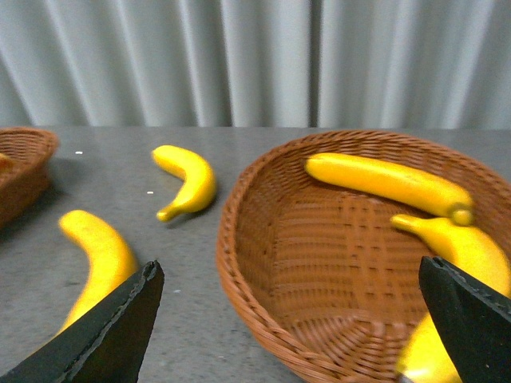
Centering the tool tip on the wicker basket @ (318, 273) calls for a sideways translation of 47 mm right.
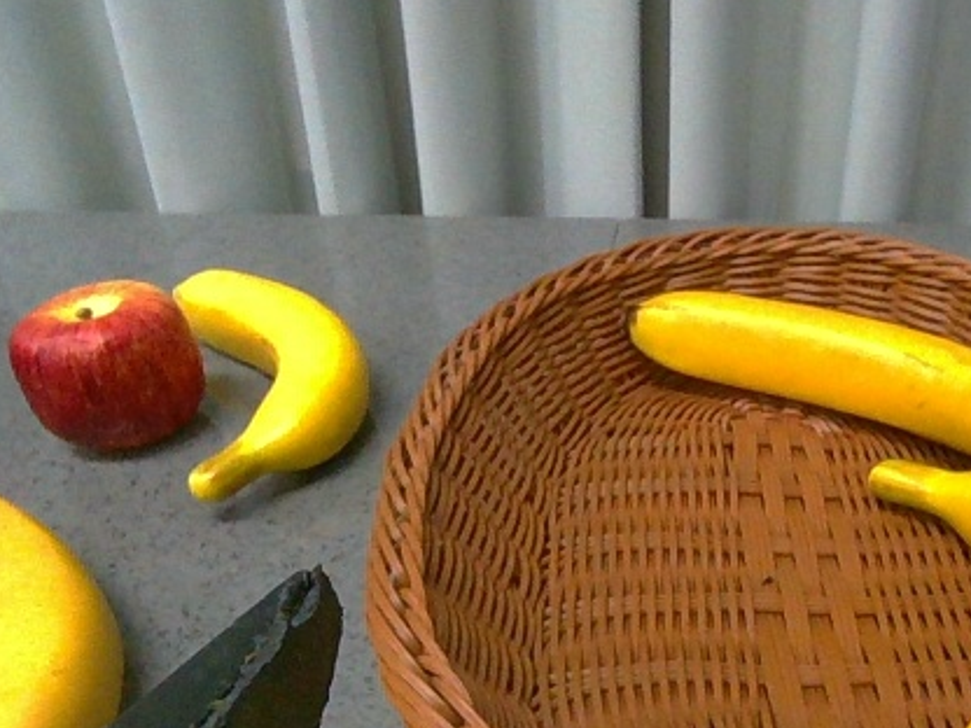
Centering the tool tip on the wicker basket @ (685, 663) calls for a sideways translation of 14 mm right.
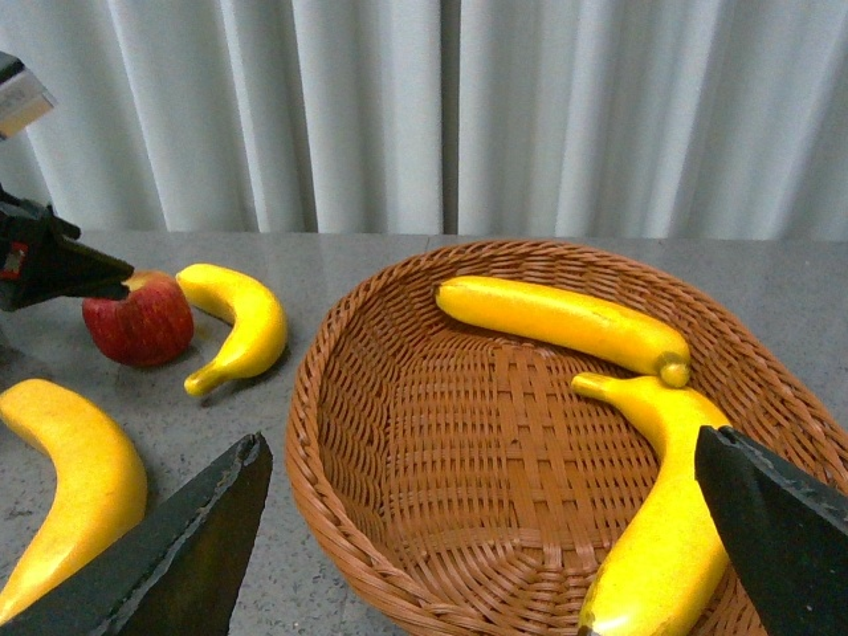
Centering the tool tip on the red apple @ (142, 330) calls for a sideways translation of 206 mm left.
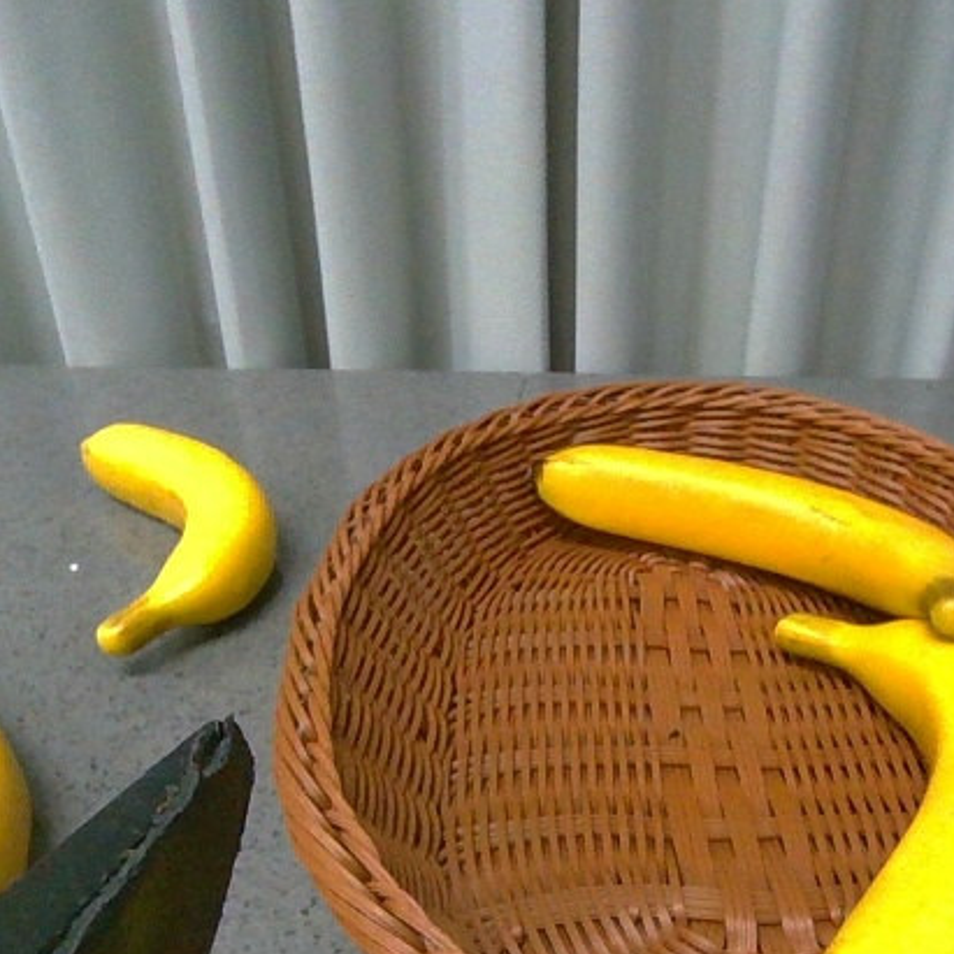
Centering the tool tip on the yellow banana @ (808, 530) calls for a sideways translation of 101 mm right.
